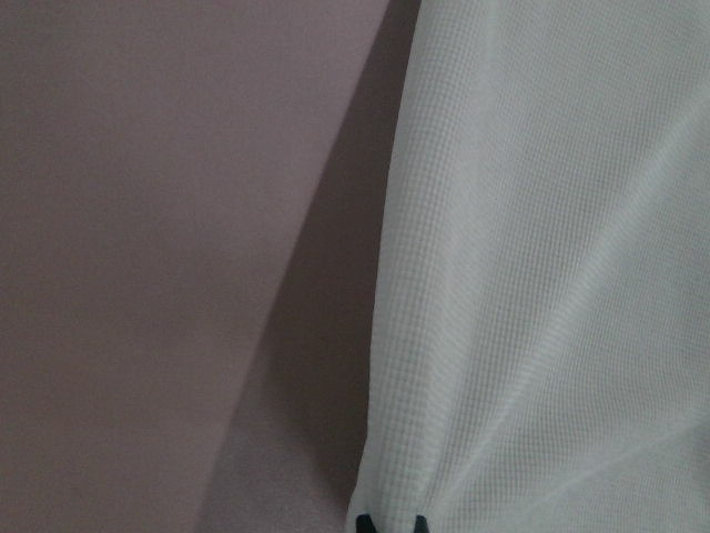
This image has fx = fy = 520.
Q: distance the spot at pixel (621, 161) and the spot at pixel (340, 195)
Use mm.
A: The distance is about 134 mm.
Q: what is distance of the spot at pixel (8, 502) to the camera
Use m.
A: It's 0.166 m away.
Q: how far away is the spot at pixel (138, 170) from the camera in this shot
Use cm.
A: 17.8 cm from the camera.
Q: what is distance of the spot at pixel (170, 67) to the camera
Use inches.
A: Depth: 7.1 in.
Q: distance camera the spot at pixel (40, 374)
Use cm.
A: 16.9 cm, roughly.
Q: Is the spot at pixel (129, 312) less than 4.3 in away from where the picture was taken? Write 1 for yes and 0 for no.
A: 0
